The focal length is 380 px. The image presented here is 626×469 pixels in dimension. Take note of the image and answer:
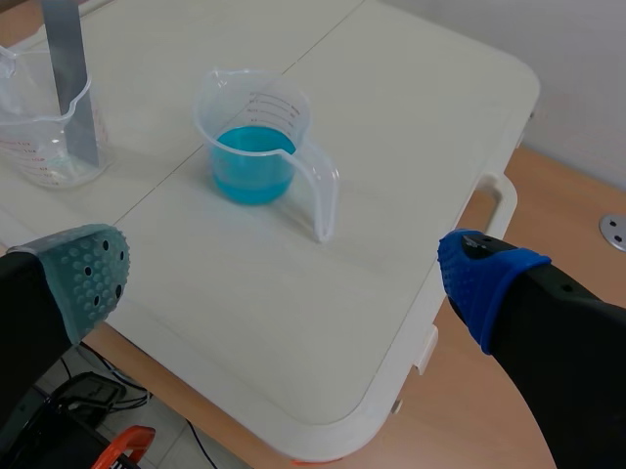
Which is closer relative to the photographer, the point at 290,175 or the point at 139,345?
the point at 139,345

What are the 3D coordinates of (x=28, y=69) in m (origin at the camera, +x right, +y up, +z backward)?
(-0.247, 0.138, -0.321)

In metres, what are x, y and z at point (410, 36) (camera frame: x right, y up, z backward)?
(0.118, 0.255, -0.494)

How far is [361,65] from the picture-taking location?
0.457 m

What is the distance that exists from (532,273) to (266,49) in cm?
45.3

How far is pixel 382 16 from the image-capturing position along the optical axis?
51.0 cm

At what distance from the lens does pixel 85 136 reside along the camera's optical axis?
1.057 feet

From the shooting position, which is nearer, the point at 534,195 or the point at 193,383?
the point at 193,383

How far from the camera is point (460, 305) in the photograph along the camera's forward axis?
10.2 centimetres

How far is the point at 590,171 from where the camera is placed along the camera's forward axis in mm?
701

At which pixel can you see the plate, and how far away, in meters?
(70,79), 0.299 meters

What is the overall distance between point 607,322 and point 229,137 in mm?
332

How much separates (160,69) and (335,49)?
0.207m

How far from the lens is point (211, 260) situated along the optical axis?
319 millimetres

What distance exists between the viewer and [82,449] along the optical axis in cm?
41.3

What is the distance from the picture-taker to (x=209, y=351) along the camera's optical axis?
0.930 ft

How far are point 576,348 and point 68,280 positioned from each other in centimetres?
10.6

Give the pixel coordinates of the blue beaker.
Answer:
(255, 139)
